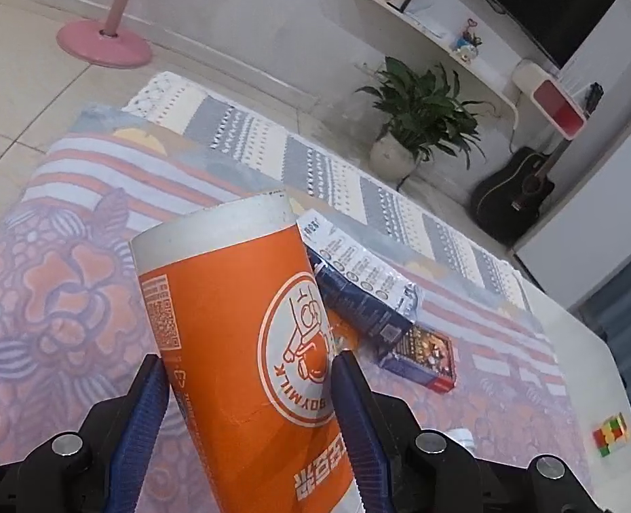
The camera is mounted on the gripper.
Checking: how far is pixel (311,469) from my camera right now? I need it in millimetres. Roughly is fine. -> About 113 mm from the camera.
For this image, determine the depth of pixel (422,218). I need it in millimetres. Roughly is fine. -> It's roughly 615 mm from the lens.
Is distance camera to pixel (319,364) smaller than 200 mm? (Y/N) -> Y.
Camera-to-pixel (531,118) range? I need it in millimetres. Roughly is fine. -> Close to 1798 mm.
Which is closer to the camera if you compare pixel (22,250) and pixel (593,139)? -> Pixel (22,250) is nearer.
